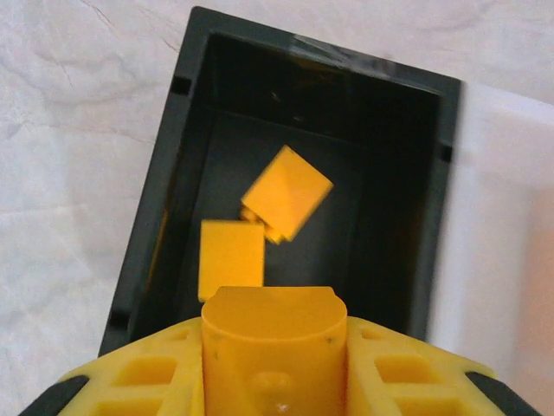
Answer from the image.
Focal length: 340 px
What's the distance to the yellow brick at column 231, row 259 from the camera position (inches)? Approximately 6.6 inches.
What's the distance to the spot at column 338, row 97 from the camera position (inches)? Approximately 6.4 inches.
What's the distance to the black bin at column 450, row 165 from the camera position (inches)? Approximately 5.5 inches.
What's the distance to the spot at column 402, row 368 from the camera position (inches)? Approximately 2.7 inches.
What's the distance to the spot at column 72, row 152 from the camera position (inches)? Approximately 7.8 inches.
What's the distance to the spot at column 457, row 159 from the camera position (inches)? Approximately 5.5 inches.
